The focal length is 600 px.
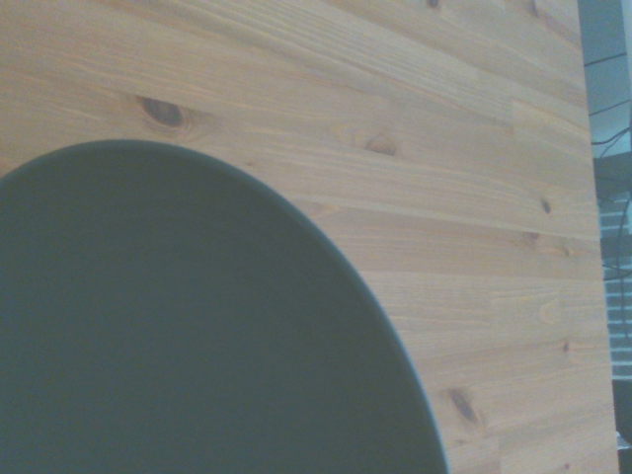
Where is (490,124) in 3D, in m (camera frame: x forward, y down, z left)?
(0.581, -0.116, -0.171)

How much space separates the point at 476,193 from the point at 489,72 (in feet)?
0.429

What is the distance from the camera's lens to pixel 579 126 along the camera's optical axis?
0.711m

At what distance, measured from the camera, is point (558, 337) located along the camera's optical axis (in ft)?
2.004

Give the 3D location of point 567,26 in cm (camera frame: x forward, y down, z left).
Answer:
(72.3, -26.2, -30.5)

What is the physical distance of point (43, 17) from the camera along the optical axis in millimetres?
305

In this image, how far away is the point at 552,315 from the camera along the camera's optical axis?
2.000ft

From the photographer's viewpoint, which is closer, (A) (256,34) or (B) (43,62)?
(B) (43,62)

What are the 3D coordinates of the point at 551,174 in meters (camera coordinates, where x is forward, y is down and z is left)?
(0.651, -0.076, -0.257)

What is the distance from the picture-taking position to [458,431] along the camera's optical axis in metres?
0.486

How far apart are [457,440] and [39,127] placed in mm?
380

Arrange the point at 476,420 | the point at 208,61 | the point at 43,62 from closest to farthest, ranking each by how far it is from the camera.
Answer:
the point at 43,62 < the point at 208,61 < the point at 476,420

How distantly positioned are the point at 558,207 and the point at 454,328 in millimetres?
236

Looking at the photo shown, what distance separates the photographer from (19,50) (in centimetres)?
29.5

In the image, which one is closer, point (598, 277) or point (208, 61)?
point (208, 61)

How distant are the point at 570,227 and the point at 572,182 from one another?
2.21 inches

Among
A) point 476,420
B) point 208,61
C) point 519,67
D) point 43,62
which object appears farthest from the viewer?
point 519,67

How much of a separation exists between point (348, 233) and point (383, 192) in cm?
5.5

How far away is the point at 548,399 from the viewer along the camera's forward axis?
22.95 inches

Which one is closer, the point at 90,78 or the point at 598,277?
the point at 90,78

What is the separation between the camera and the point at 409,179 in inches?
19.26

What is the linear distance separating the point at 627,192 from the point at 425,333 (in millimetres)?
638

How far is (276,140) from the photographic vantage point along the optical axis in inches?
15.70
